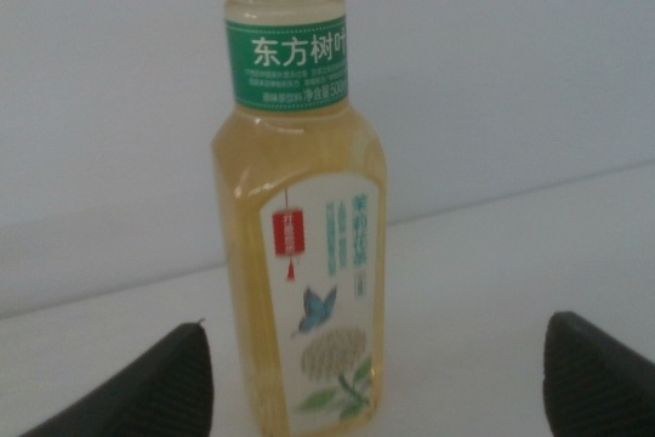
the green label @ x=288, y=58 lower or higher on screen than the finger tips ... Higher
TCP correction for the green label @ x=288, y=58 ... Left 1.0 inches / up 2.2 inches
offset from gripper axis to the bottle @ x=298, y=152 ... Left 0.9 inches / up 1.0 inches
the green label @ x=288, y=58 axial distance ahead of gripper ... 3.3 inches
